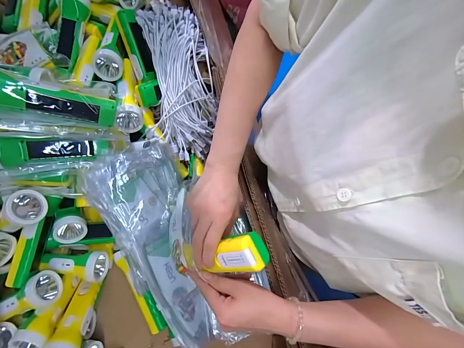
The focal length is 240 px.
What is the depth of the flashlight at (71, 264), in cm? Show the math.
Edge pixels: (40, 266), (110, 266)
Real size ≈ 12.8 cm
Size in the image = 110 - 40 = 70 px
Depth = focal length · real size / size in the image = 240 · 12.8 / 70 = 43.9 cm
